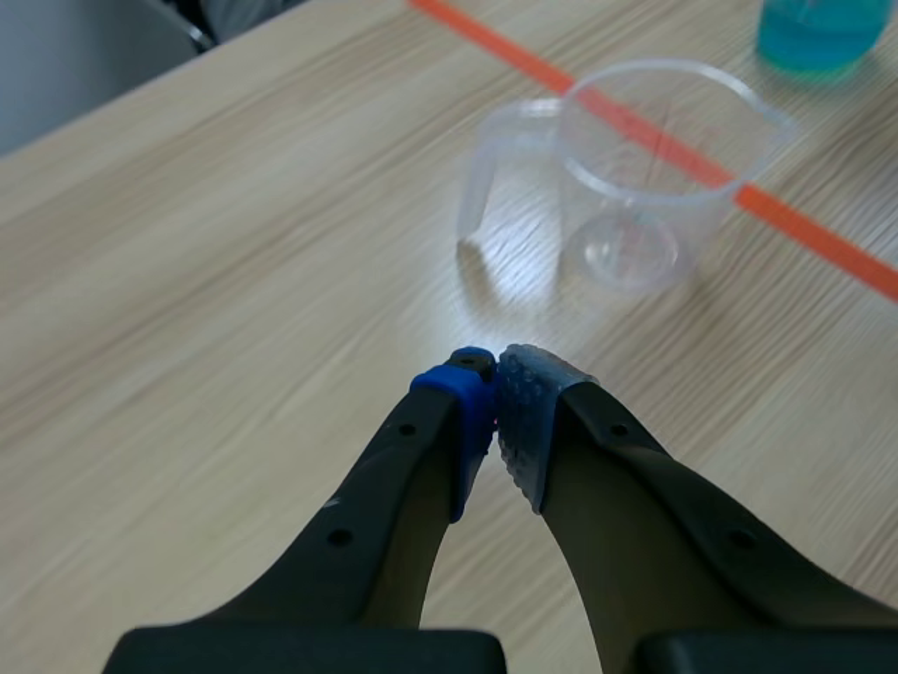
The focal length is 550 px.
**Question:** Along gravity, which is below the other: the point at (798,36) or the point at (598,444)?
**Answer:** The point at (798,36) is lower.

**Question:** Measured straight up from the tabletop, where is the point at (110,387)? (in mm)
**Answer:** It's 0 mm up.

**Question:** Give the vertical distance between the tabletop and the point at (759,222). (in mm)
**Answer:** Its height is 0 mm.

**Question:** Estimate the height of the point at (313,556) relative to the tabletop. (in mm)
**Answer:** Its height is 189 mm.

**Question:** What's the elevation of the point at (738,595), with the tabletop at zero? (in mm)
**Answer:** Its height is 190 mm.

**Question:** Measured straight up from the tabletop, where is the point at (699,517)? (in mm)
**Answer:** Its height is 183 mm.

